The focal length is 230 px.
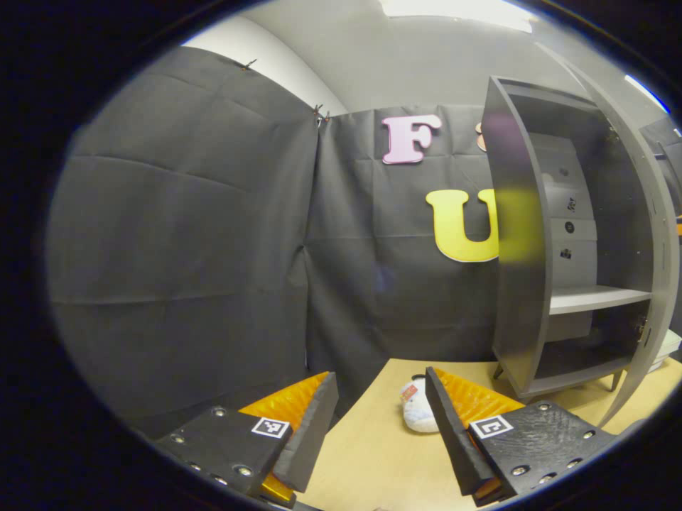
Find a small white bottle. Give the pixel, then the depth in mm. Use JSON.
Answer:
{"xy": [416, 414], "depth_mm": 383}

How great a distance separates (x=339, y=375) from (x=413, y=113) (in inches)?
65.20

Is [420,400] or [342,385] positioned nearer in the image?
[420,400]

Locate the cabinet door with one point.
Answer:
[656,234]

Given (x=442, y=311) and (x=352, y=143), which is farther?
(x=352, y=143)

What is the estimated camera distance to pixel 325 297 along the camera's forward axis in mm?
1041

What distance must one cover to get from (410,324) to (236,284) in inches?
28.08

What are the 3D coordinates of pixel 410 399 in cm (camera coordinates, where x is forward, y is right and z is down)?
(43.7, 15.5, 40.5)

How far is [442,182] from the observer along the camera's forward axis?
2.923ft

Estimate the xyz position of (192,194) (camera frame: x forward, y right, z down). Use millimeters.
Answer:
(596, -489, -217)

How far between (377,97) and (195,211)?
282.7 centimetres

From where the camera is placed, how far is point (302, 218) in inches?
43.02

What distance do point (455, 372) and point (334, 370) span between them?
0.61 metres

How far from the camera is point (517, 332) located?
393 mm

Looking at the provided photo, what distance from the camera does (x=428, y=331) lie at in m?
0.86

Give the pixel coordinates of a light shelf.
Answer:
(596, 297)

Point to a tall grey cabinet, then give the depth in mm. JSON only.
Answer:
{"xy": [521, 234], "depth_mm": 410}

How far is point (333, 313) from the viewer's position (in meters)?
1.03

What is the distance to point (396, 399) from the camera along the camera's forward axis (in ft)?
1.81

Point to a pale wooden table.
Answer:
[368, 468]

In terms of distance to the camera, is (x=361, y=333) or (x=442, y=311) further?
(x=361, y=333)

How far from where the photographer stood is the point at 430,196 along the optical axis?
0.90m
